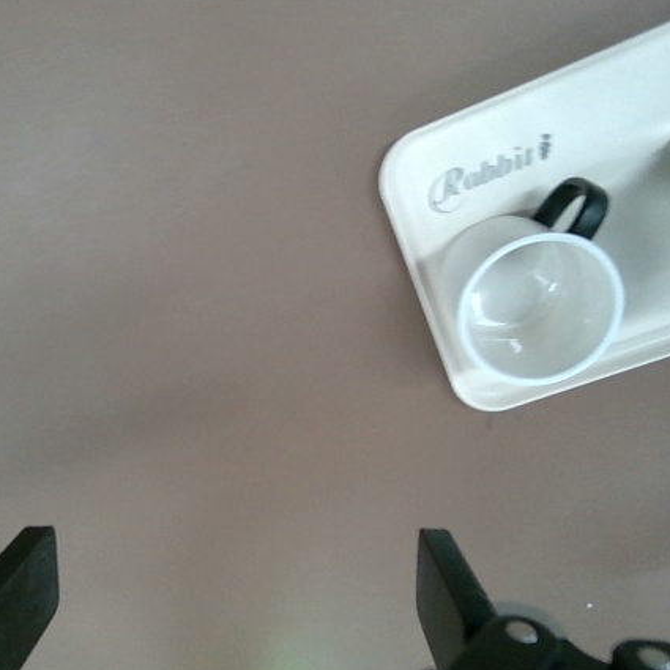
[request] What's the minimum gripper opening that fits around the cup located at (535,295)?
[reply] 9.5 cm
